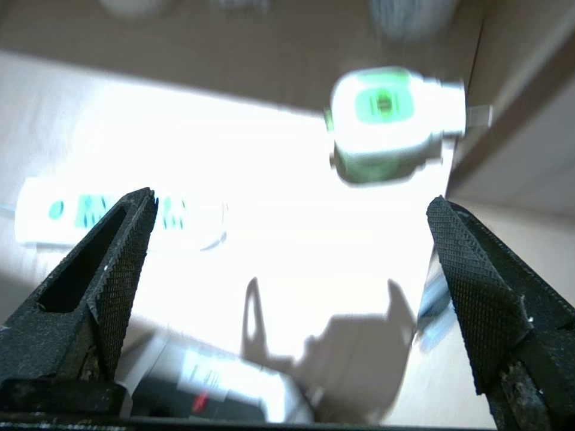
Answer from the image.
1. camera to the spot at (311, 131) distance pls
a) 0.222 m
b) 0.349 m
b) 0.349 m
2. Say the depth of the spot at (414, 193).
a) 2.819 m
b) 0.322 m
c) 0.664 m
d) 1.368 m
b) 0.322 m
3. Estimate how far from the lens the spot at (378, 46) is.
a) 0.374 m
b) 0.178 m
a) 0.374 m
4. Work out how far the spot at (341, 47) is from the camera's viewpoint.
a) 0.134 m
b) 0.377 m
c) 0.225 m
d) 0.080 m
b) 0.377 m
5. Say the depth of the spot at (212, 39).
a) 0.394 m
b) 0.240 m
a) 0.394 m
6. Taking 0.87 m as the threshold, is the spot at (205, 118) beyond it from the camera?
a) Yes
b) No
b) No
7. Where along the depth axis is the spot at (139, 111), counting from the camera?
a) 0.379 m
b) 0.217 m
a) 0.379 m
